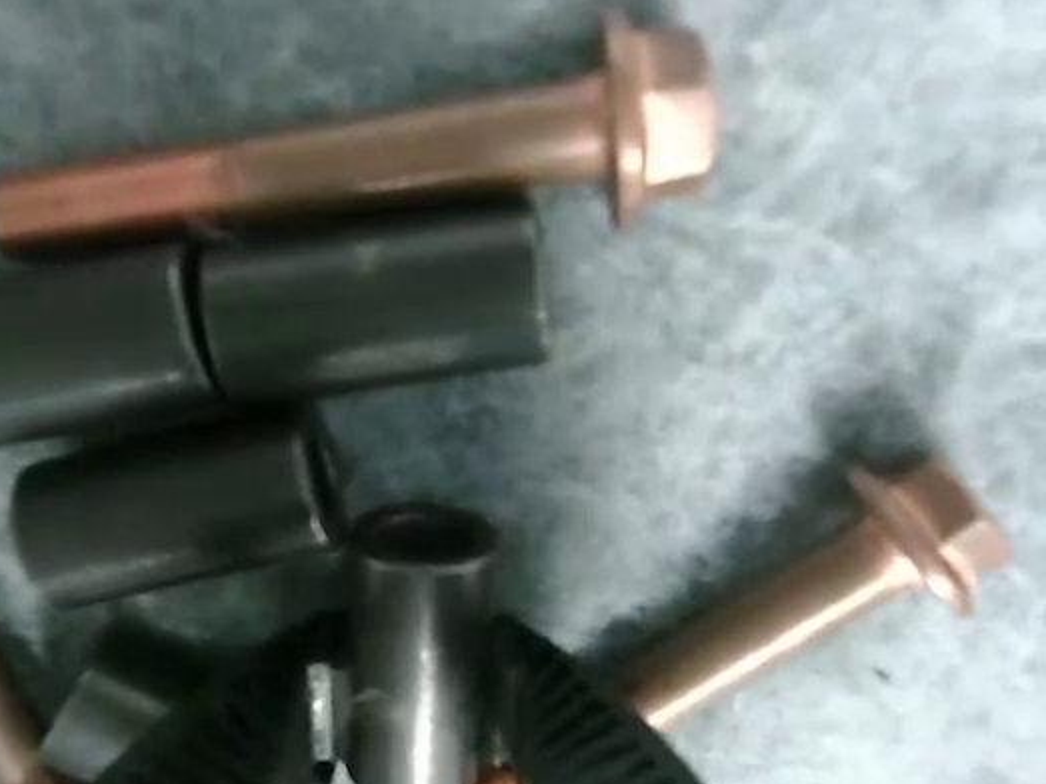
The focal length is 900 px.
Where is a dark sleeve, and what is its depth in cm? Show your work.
Position in the image: (417, 699)
Opposite edges: (350, 658), (492, 657)
Size in the image = √((492 - 350)² + (658 - 657)²) = 142 px
Actual size ≈ 1.7 cm
Distance = focal length · actual size / size in the image = 900 · 1.7 / 142 = 10.8 cm
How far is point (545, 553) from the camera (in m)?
0.11
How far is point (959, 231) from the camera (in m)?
0.09
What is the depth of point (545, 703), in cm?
9.8
